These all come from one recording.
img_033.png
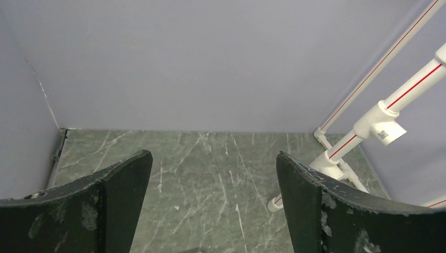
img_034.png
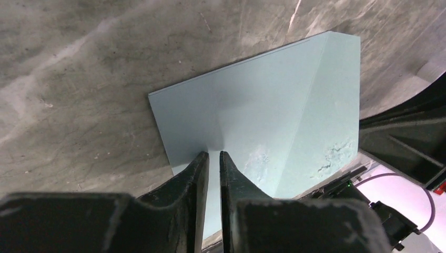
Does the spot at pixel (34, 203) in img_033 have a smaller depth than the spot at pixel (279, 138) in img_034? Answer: yes
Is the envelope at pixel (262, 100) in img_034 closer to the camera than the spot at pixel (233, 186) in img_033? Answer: yes
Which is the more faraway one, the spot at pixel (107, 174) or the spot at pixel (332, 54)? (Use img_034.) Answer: the spot at pixel (332, 54)
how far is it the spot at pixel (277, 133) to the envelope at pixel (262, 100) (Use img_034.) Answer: about 0.049 m
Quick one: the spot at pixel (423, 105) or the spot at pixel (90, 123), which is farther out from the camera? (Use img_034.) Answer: the spot at pixel (423, 105)
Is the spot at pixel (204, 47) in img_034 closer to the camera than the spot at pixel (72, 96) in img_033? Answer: yes
